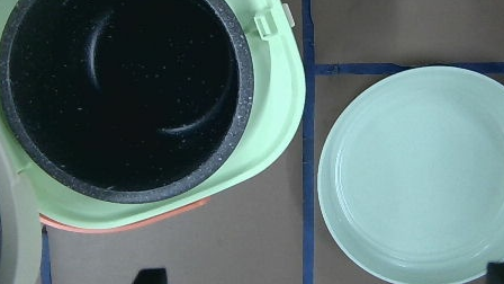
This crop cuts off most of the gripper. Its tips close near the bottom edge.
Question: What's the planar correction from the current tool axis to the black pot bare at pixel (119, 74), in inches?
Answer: 5.6 inches left; 1.7 inches up

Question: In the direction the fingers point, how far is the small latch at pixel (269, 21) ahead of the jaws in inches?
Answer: 5.5 inches

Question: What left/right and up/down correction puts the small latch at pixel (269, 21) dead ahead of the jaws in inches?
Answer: 0.8 inches left; 3.2 inches up

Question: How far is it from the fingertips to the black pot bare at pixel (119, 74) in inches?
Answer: 11.7 inches

